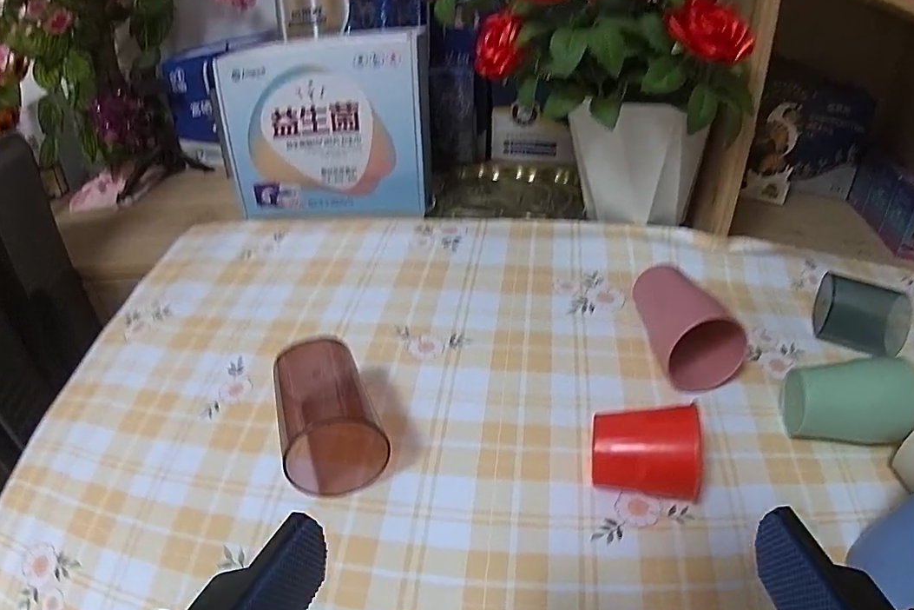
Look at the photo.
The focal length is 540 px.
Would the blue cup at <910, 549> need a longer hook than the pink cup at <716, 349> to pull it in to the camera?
no

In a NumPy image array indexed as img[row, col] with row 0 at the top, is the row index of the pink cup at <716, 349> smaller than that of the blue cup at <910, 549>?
yes

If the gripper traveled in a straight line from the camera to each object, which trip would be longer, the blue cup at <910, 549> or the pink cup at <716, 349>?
the pink cup

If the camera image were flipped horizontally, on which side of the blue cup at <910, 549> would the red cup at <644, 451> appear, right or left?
right

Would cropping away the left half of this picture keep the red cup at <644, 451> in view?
yes

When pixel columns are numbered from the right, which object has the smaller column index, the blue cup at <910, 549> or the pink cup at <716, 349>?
the blue cup

